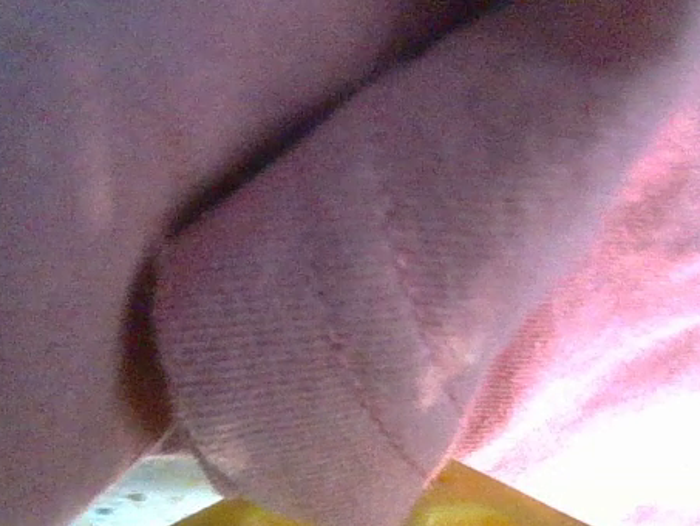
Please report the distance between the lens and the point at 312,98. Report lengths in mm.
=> Roughly 75 millimeters
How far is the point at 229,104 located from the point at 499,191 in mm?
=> Roughly 33 millimeters
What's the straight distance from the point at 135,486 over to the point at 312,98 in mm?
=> Roughly 61 millimeters
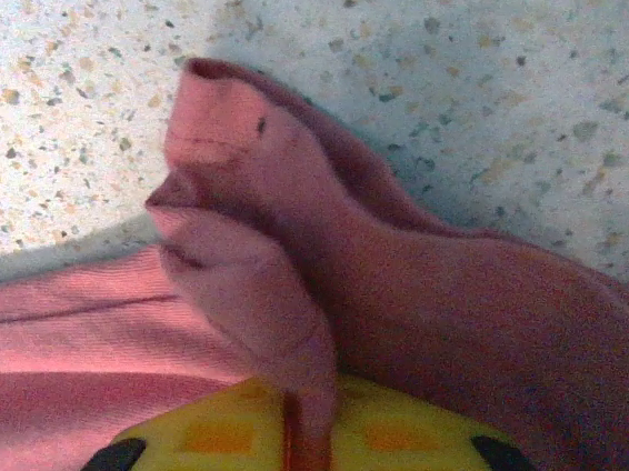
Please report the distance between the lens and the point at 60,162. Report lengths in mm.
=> Roughly 96 millimeters
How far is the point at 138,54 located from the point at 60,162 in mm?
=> Roughly 32 millimeters
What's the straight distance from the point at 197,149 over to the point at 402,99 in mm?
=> Roughly 41 millimeters
